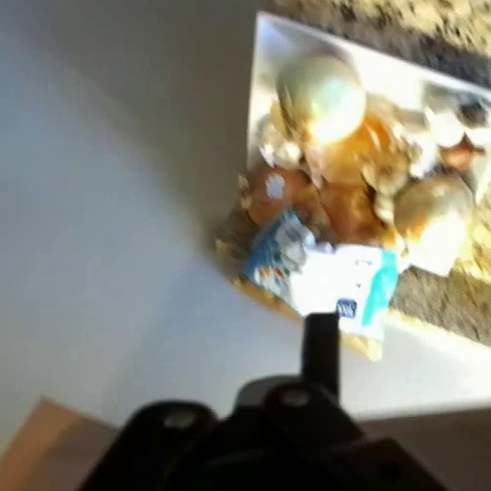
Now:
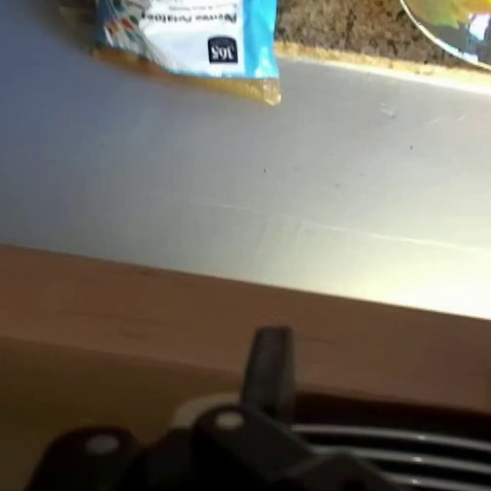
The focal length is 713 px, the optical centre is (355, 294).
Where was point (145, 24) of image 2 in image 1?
[294, 277]
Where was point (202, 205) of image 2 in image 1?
hidden
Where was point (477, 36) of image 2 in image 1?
out of view
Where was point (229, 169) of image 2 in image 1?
hidden
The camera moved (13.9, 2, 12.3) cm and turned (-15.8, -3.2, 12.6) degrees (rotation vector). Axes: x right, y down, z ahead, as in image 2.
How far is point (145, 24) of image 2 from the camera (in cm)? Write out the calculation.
In image 1: (294, 277)
Lens distortion: small
With the camera's turn undone = (294, 277) rotated by (15.8, 3.2, -12.6) degrees = (308, 86)
Disparity in x = 308 - 145 = 163 px
Pixels from centre = 308 - 355 = -47 px
Depth = (focal length * move right - pixels from centre * move ahead) / disparity = (713 * 13.9 - (-47) * 12.3) / 163 = (9910.7 - (-578.1)) / 163 = 10488.8 / 163 = 64.3 cm
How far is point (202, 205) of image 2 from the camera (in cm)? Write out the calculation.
In image 1: hidden, so can't triangulate
Estimated depth ~ 68.1 cm
